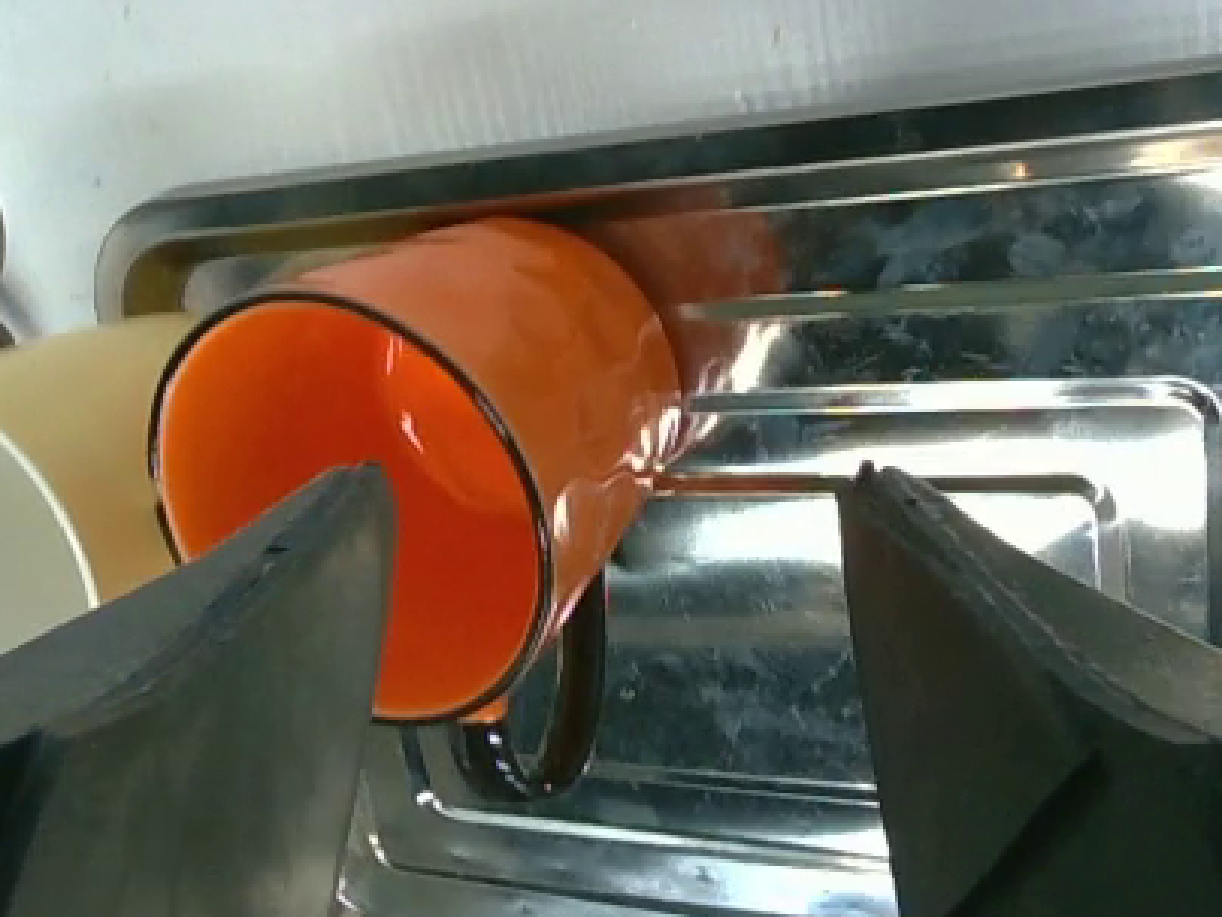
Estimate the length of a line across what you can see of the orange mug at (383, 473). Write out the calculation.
True span ≈ 9.3 cm
Edges: (156, 410), (619, 539)
Span in pixels = √((619 − 156)² + (539 − 410)²) = 481 px
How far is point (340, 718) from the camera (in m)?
0.122
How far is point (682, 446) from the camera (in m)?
0.286
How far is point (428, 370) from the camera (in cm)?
29.4
